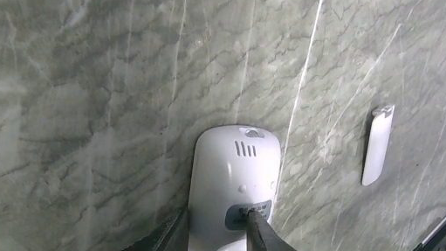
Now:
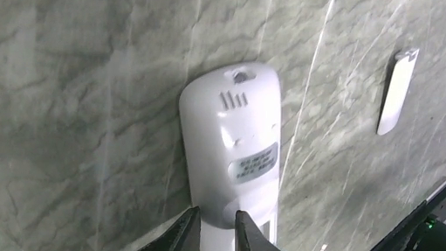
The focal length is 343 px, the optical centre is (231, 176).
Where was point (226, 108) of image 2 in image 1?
moved
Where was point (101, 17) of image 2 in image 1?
[82, 106]
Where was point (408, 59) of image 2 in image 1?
[385, 115]
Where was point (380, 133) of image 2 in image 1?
[365, 183]
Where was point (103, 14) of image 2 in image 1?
[83, 103]
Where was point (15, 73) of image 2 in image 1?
[0, 161]
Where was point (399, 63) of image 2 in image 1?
[376, 119]
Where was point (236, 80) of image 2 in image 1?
moved
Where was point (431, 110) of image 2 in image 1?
[416, 157]
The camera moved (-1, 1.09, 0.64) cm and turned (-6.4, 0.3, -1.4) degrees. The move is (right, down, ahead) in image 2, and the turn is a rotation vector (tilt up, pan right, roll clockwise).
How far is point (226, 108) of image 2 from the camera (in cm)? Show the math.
Match in image 1: it moved, so can't triangulate
Depth ≈ 12.2 cm
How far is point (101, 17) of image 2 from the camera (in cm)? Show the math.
Match in image 1: (82, 106)
Lens distortion: small
Corrected for the turn = (82, 106) rotated by (6.4, -0.3, 1.4) degrees = (78, 61)
Parallax in y = 61 - 17 = 44 px
Pixels from centre = 61 - 176 = -115 px
Depth = (focal length · move down - pixels from centre · move ahead) / parallax = (343 · 1.09 - (-115) · 0.64) / 44 = (373.87 - (-73.6)) / 44 = 447.47 / 44 = 10.2 cm
